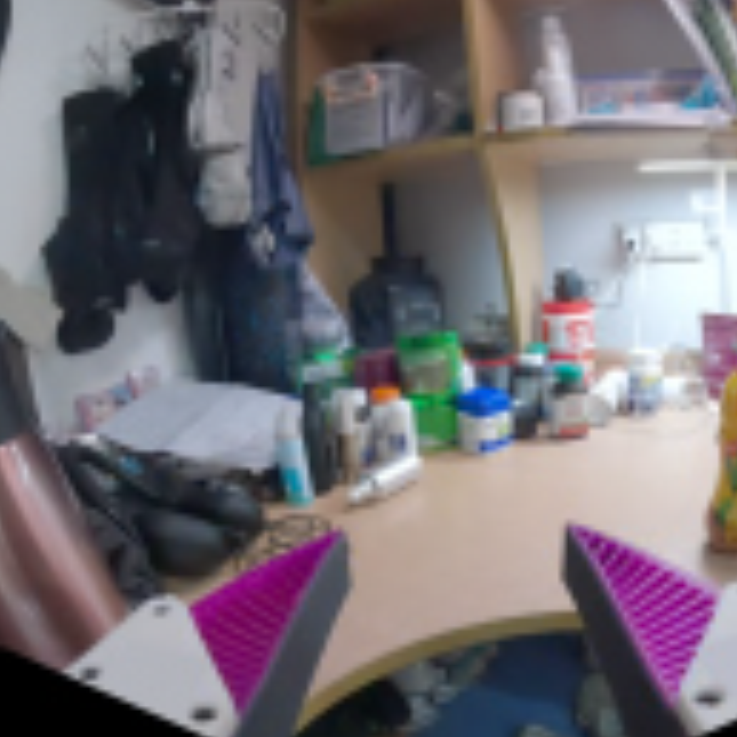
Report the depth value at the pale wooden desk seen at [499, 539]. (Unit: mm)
482 millimeters or so.
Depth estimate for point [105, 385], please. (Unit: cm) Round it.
The depth is 71 centimeters.
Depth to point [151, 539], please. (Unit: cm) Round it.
Its depth is about 44 centimeters.
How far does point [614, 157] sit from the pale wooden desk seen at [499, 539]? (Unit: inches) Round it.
Roughly 30 inches in a straight line.
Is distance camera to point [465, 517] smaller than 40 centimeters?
No.
